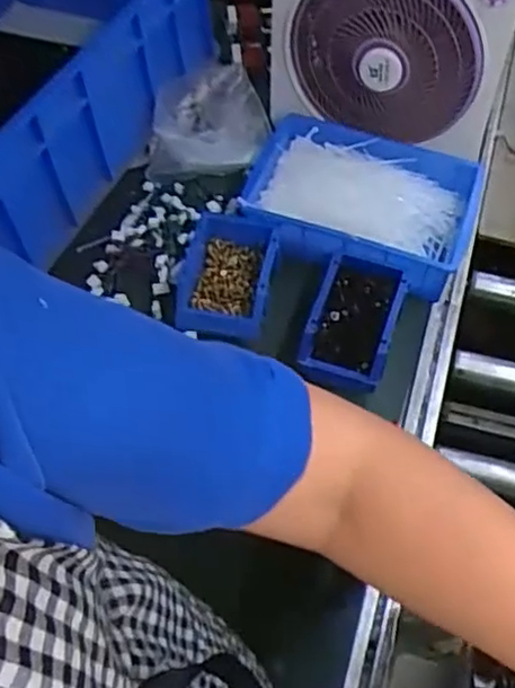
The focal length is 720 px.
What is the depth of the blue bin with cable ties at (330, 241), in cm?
97.7
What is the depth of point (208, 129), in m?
1.018
